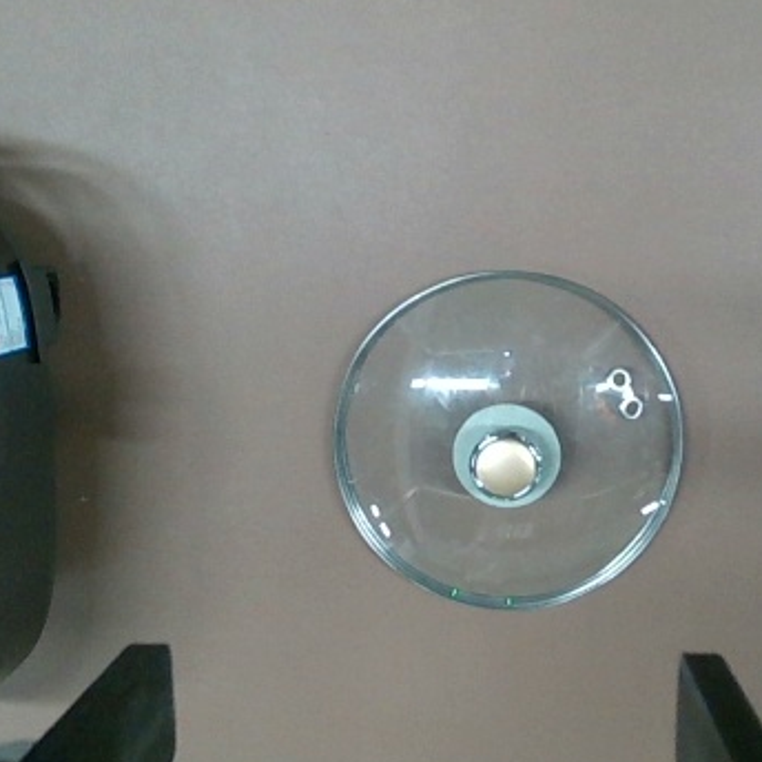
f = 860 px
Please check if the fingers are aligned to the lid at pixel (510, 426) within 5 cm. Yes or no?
yes
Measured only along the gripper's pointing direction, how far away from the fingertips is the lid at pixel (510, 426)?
15 in.
